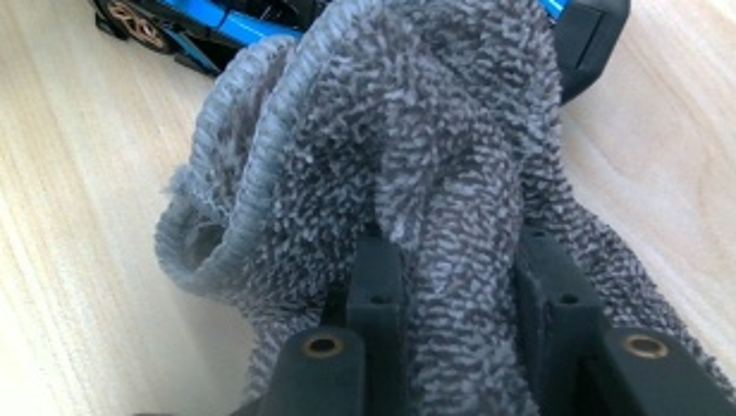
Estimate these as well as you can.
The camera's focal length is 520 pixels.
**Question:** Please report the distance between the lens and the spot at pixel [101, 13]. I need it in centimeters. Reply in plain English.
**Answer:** I'd say 15.8 centimetres.

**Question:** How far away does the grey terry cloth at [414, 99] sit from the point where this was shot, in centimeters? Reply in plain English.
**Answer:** It's 7.7 centimetres away.

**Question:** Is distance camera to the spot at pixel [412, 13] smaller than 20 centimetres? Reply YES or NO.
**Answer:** YES

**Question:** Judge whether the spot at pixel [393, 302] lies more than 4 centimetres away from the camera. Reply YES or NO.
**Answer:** YES

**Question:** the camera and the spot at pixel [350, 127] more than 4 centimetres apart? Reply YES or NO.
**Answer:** YES

